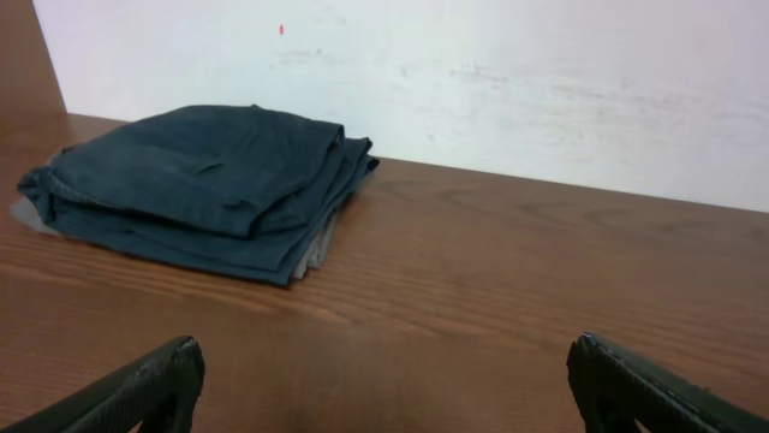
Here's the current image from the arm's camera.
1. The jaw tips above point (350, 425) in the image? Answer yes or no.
Yes.
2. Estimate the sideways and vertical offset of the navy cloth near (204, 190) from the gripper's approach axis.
Left 16.4 cm, then down 6.1 cm.
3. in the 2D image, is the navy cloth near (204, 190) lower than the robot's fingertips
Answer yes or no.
No.
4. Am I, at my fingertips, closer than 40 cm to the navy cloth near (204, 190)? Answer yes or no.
Yes.
